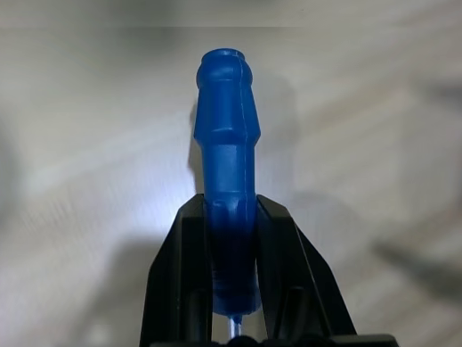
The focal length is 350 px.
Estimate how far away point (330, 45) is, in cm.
15.7
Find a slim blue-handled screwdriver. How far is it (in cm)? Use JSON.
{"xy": [227, 151], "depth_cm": 11.4}
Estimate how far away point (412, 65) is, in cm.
16.0
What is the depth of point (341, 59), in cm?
15.7
